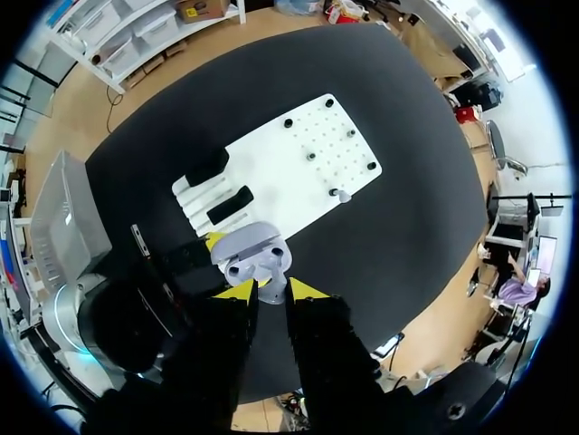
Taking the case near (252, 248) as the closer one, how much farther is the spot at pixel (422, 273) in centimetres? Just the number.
16.8
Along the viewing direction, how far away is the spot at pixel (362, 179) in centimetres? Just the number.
27.2
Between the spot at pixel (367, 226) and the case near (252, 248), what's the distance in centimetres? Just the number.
22.3
